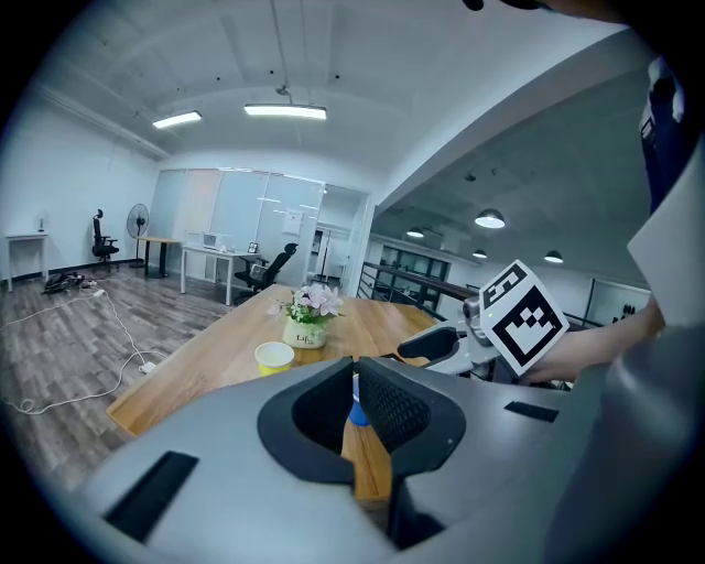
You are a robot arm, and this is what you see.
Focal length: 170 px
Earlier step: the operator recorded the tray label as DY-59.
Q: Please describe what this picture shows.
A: The picture is a wide-angle view over a gripper towards a wooden table holding a potted flower arrangement and a cup, in a spacious office with desks, chairs and a standing fan.
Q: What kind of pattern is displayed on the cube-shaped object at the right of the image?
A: It displays black-and-white square marker patterns.
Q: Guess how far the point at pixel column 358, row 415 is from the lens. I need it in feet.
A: 0.8
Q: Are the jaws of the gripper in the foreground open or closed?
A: The jaws appear to be nearly closed, with a small gap between them.
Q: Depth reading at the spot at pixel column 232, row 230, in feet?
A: 9.6
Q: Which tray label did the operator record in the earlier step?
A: DY-59
